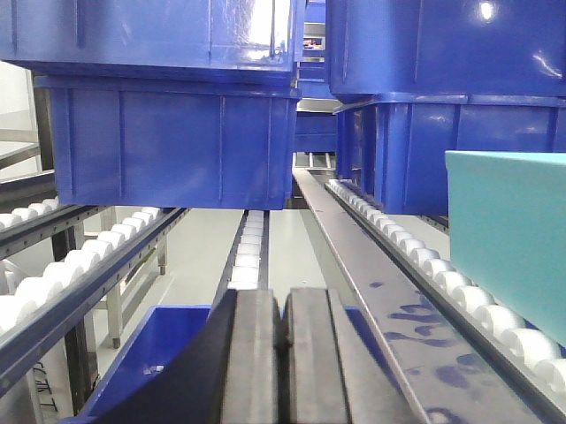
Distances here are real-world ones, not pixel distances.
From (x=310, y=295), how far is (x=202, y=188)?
51.8cm

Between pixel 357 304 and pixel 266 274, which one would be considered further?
pixel 266 274

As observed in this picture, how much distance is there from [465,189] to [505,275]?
0.288 feet

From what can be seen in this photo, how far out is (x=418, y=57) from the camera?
2.124 ft

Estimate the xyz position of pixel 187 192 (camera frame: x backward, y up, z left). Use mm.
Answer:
(-612, 1, 118)

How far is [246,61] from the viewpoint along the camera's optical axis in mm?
505

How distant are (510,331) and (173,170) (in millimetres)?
446

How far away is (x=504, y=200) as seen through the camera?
324mm

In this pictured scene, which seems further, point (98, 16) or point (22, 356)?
point (98, 16)

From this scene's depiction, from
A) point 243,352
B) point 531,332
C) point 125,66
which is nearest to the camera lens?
point 243,352

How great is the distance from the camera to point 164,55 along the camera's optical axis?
19.66 inches

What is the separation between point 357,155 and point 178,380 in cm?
76.4

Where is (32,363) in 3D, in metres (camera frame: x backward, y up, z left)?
(-0.297, -0.115, 0.161)

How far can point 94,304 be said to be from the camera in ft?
1.313

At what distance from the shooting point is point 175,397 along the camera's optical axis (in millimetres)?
70

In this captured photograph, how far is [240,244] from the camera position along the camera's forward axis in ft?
1.683

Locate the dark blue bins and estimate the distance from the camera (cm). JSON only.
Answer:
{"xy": [178, 151], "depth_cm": 59.6}

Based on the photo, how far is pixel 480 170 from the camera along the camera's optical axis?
356 millimetres
